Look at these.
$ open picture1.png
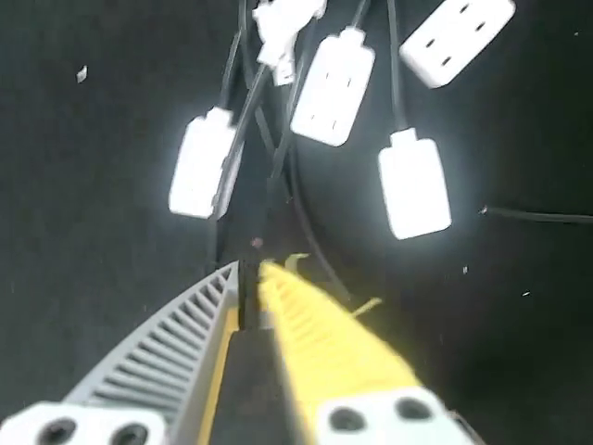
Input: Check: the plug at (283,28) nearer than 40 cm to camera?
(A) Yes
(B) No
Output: (A) Yes
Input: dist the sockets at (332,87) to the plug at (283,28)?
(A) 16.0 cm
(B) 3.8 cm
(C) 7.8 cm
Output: (B) 3.8 cm
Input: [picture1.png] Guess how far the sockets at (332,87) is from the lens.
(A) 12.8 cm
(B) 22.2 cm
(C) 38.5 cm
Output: (B) 22.2 cm
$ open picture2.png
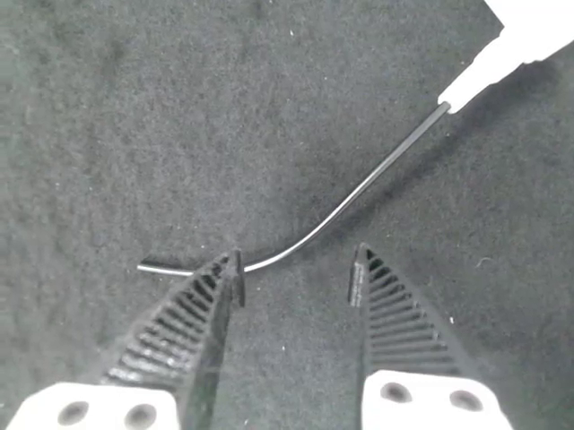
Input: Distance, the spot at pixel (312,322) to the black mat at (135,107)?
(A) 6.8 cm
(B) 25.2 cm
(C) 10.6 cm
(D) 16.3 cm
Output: (C) 10.6 cm
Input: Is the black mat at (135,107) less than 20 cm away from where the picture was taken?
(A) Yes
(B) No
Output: (A) Yes
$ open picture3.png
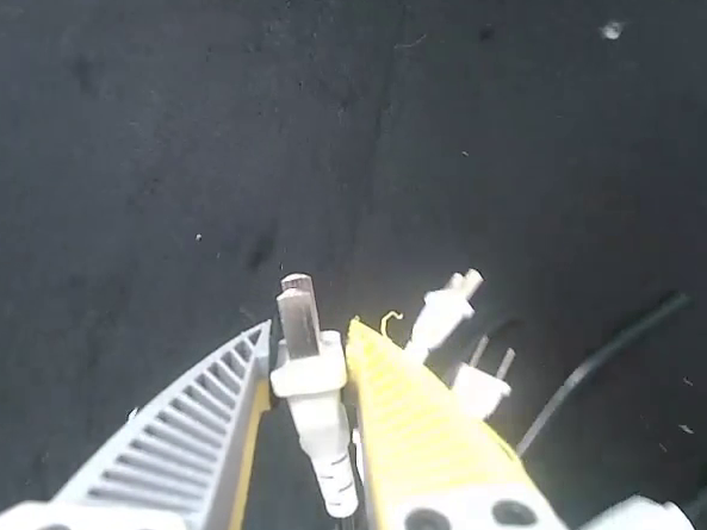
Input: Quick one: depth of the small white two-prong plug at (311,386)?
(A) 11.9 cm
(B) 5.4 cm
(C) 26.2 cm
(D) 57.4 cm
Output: (A) 11.9 cm
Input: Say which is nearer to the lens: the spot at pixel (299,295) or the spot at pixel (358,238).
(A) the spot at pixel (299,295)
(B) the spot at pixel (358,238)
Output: (A) the spot at pixel (299,295)
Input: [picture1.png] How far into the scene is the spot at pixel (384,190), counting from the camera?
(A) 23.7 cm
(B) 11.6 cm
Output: (A) 23.7 cm
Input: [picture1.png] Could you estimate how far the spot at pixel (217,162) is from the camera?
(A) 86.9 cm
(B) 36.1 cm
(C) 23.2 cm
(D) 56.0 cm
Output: (C) 23.2 cm
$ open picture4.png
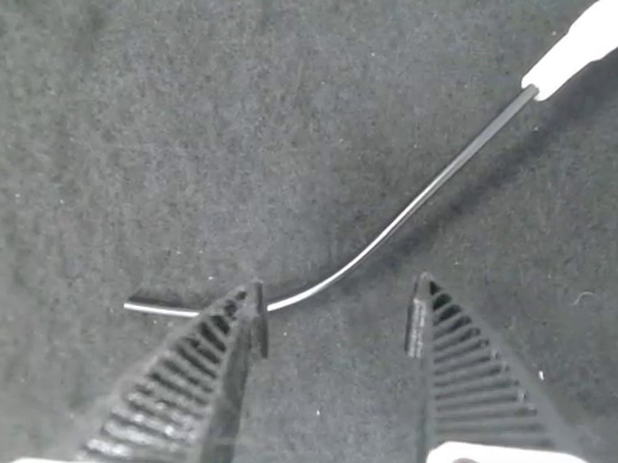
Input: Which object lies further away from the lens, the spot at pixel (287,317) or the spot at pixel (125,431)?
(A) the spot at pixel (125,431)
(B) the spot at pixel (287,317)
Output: (B) the spot at pixel (287,317)
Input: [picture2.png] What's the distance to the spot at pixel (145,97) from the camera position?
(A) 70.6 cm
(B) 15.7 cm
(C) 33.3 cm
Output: (B) 15.7 cm
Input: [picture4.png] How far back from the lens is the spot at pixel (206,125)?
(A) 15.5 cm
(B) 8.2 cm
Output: (A) 15.5 cm
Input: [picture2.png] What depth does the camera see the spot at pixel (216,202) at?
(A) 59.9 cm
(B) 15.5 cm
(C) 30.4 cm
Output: (B) 15.5 cm
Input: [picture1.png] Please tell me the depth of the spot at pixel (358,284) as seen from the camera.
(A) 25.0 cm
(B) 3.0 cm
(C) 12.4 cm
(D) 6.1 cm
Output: (A) 25.0 cm
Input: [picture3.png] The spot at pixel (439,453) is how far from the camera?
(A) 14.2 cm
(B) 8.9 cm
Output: (B) 8.9 cm
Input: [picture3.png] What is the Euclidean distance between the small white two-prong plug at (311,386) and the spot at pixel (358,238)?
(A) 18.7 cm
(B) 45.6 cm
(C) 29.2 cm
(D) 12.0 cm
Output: (D) 12.0 cm
